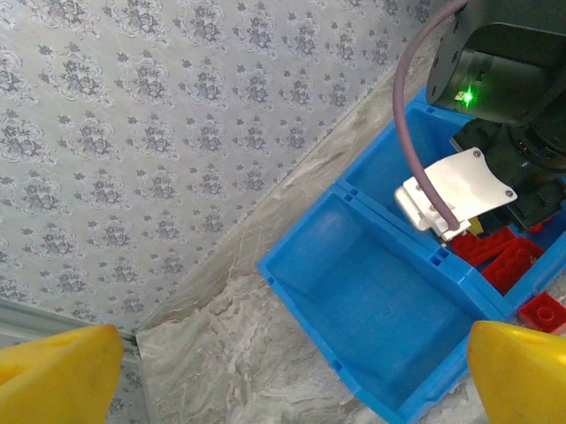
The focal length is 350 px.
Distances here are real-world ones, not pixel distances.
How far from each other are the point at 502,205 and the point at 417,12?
0.549 metres

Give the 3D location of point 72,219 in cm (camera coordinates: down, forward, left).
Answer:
(1.1, 54.6, 34.1)

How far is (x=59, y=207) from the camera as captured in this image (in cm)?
52.7

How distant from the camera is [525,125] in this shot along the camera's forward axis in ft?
0.776

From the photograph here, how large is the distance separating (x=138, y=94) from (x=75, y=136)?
0.106 metres

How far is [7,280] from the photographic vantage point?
0.546 metres

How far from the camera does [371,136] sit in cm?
62.0

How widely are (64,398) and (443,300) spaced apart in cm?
42.7

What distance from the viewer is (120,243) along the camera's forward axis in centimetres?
60.7

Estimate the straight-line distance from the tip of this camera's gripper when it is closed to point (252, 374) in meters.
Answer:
0.471

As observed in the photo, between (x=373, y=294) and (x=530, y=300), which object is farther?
(x=373, y=294)

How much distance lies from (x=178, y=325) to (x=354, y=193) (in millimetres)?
424

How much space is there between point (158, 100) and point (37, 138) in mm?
170

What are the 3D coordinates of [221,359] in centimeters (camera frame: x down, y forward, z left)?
(23.7, 55.5, 10.6)

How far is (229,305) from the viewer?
60.3 cm

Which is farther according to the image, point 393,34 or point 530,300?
point 393,34

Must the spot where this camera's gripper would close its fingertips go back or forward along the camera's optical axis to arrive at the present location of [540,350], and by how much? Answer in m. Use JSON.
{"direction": "back", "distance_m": 0.022}

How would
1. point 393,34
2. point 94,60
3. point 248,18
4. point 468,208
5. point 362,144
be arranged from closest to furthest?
1. point 468,208
2. point 94,60
3. point 248,18
4. point 362,144
5. point 393,34

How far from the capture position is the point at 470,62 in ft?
0.638

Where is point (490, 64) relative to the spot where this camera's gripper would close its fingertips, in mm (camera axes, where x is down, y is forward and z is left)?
(-119, 100, -113)

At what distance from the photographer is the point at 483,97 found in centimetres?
20.4

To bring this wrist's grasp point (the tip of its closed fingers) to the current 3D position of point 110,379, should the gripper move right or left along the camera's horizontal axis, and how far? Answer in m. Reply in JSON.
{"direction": "left", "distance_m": 0.047}

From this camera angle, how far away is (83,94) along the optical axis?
0.468 m

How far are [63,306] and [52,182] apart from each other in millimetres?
245

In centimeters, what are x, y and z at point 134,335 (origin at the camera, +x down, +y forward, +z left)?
(26.0, 72.9, 32.3)

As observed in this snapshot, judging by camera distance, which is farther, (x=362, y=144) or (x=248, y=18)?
(x=362, y=144)

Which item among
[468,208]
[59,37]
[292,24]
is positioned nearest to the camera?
[468,208]
